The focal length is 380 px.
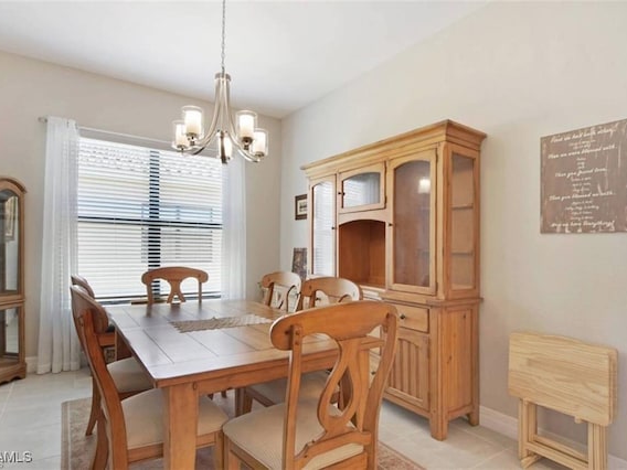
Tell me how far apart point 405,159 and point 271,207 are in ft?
8.12

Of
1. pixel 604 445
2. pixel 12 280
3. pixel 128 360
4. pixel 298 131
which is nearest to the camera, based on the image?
pixel 604 445

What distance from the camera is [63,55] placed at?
3.30 metres

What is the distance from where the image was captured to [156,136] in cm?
398

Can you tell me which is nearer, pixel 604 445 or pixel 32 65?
pixel 604 445

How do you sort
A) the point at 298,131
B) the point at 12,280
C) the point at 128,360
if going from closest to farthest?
the point at 128,360 < the point at 12,280 < the point at 298,131

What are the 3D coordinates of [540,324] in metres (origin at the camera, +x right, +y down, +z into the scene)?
(1.34, 0.53, 2.25)

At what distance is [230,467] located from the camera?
1.46 m

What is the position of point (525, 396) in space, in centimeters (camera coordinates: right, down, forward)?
(116, 88, 208)

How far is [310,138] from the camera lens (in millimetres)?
4328

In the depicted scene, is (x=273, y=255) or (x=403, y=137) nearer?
(x=403, y=137)

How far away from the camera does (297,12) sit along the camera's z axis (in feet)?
8.66

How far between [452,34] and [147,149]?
307cm

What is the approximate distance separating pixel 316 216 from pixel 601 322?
224 cm

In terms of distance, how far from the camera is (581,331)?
2087 mm

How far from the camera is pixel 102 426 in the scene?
1.69m

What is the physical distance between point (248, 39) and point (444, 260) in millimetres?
2256

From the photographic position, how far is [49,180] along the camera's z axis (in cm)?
336

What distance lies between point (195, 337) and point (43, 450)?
1241mm

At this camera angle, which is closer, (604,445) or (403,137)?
(604,445)

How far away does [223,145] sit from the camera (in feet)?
7.39

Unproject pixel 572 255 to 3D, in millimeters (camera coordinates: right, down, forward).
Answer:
(1442, 114, 2122)

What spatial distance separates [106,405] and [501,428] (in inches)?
89.7
